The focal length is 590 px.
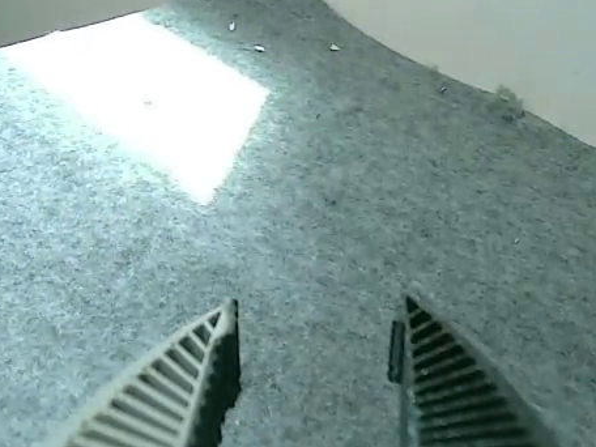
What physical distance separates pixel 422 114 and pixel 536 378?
18.8 centimetres

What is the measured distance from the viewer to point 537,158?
359 mm

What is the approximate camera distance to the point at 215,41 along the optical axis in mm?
403

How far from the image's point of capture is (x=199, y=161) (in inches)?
12.34

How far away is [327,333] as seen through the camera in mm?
249

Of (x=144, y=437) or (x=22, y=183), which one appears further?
(x=22, y=183)

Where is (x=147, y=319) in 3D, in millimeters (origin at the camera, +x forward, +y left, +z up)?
(241, 61, -39)

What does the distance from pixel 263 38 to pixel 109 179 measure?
0.176m

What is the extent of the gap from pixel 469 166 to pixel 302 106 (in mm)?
107

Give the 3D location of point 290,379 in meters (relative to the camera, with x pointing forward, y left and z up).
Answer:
(0.231, 0.003, -0.061)

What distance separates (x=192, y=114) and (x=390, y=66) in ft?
0.509

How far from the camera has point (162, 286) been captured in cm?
25.3

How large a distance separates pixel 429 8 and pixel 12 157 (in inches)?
11.56

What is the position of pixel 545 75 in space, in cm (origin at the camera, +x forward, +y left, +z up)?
(38.8, -16.3, 9.8)

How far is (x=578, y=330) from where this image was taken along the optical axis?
0.882ft

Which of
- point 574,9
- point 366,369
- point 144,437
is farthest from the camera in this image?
point 574,9

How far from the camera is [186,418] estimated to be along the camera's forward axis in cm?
9.5

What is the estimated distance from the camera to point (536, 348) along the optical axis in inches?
10.16

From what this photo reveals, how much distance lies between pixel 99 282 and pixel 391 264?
0.433ft

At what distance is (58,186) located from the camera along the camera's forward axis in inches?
11.27

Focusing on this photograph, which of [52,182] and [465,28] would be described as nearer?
[52,182]

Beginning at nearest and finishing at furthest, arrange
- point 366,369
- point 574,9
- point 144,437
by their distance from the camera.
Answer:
point 144,437 → point 366,369 → point 574,9

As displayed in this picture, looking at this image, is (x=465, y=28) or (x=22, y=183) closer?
(x=22, y=183)
